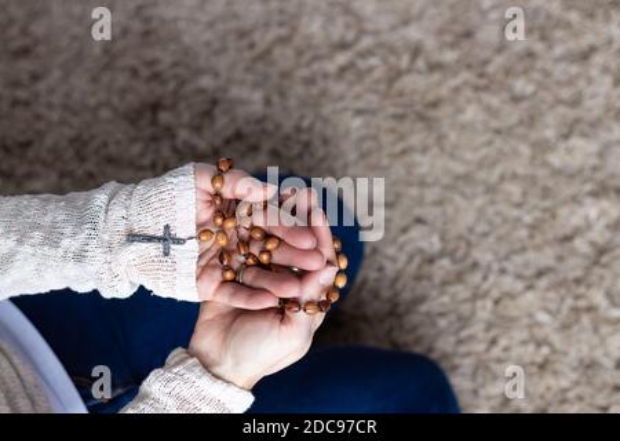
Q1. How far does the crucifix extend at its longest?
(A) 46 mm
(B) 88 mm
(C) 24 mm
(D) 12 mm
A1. A

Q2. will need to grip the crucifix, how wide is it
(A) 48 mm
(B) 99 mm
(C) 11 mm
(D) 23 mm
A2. D

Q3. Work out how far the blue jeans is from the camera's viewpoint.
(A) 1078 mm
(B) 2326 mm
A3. A

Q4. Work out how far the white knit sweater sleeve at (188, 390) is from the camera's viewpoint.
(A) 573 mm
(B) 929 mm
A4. B

